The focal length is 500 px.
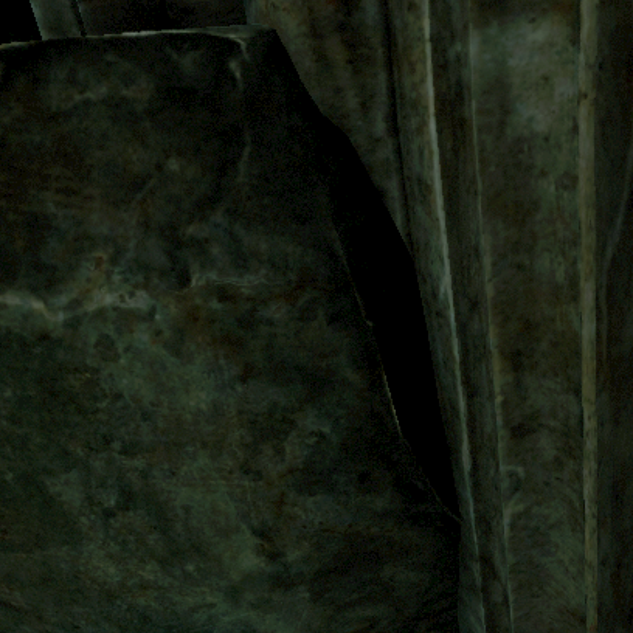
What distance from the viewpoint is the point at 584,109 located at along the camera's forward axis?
0.64m

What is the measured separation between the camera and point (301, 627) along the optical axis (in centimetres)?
117

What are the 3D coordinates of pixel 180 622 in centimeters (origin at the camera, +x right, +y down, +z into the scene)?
(-28, 65, 111)

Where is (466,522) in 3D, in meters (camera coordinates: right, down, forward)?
(0.33, 0.44, 1.06)

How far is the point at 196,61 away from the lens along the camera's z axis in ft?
2.70

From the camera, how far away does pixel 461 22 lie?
27.7 inches

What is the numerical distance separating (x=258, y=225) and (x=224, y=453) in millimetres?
432

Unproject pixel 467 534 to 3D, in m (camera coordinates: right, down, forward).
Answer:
(0.33, 0.47, 1.07)

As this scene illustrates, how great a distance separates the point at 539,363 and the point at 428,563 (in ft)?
1.90

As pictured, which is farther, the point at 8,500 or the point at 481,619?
the point at 481,619

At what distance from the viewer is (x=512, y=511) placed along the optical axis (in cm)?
97

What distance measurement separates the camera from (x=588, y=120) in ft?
2.10

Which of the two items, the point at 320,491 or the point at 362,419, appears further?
the point at 320,491

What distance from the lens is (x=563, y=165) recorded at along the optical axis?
0.72 metres

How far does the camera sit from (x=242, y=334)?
870mm

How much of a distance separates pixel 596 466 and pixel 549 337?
232mm

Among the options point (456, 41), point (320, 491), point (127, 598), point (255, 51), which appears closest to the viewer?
point (456, 41)

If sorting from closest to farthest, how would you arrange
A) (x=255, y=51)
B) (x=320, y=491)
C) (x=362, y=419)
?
(x=255, y=51), (x=362, y=419), (x=320, y=491)

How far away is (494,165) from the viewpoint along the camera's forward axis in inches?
29.9

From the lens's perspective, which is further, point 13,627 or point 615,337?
point 13,627

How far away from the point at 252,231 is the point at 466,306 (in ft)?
1.29

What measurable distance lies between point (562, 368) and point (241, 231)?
60 cm

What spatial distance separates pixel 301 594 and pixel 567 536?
0.58m
